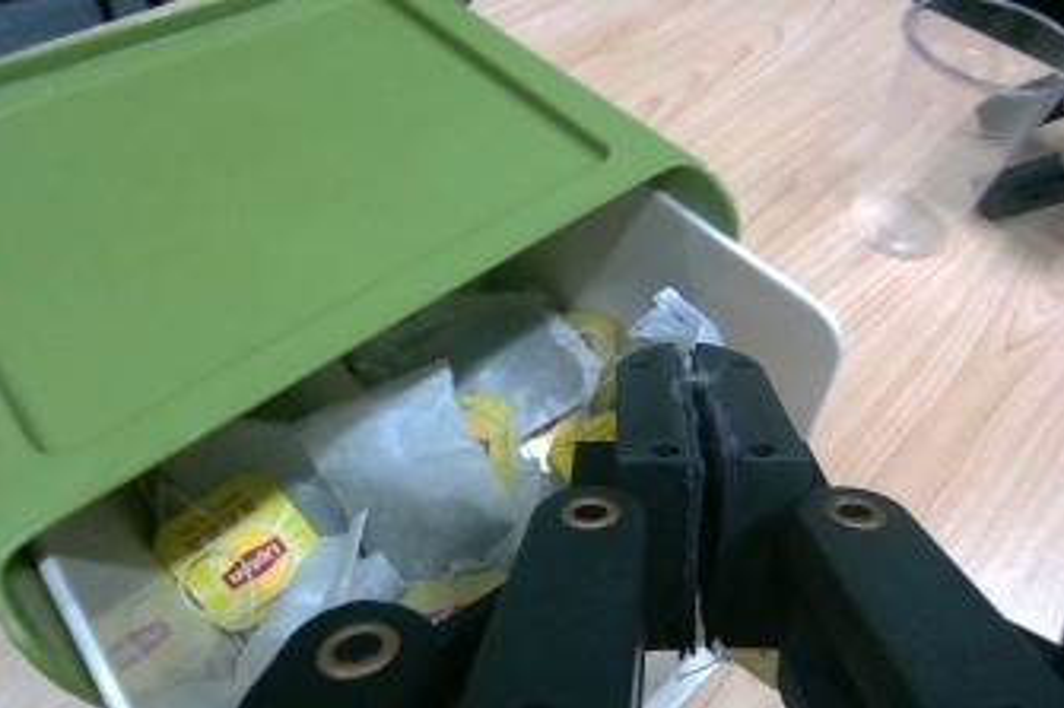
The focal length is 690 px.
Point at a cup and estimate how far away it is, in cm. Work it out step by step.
Position in the image: (929, 179)
Opposite edges: (894, 74), (1002, 167)
Size in pixels = √((1002 - 894)² + (167 - 74)²) = 143 px
Physical size ≈ 5.8 cm
Depth = focal length × physical size / size in pixels = 690 × 5.8 / 143 = 28.0 cm
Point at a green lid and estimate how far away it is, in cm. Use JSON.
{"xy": [246, 169], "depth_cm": 14.6}
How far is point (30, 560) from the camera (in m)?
0.102
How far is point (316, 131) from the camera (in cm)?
15.5
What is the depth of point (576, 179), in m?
0.145
